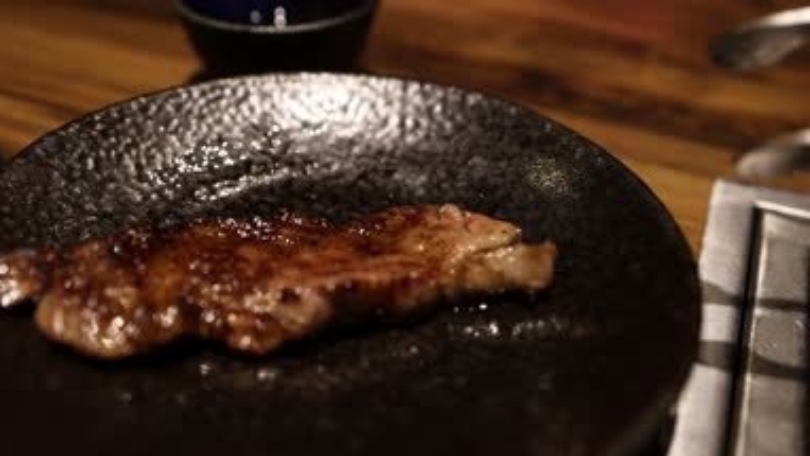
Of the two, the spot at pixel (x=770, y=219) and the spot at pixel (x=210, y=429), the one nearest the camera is the spot at pixel (x=210, y=429).
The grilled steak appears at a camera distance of 327 mm.
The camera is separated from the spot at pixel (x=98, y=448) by 286 mm.
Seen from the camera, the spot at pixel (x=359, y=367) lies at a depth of 316 mm.
